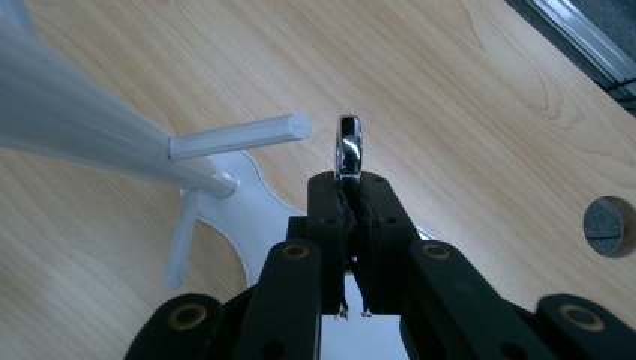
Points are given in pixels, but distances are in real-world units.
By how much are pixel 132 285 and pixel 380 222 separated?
0.224 metres

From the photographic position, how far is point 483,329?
0.050 meters

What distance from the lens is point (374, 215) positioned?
8.3 centimetres

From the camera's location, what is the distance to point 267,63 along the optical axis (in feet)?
0.836

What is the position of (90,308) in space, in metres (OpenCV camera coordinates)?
(-0.161, 0.092, 0.230)

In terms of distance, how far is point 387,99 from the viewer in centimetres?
25.7

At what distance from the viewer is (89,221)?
23.6 cm

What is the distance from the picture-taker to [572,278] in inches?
9.91

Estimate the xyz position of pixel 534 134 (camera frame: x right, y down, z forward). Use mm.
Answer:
(175, -37, 261)

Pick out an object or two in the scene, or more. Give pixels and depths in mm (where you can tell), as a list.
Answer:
- shiny metal ring (348, 147)
- short white peg (240, 137): 92 mm

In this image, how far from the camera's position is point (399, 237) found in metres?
0.077

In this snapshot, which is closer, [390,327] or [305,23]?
[390,327]

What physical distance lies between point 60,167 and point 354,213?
24.6 centimetres

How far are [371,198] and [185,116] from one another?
202 mm

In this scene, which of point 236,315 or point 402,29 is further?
point 402,29

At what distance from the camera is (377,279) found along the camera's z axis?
78 mm

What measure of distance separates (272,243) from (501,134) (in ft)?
0.652
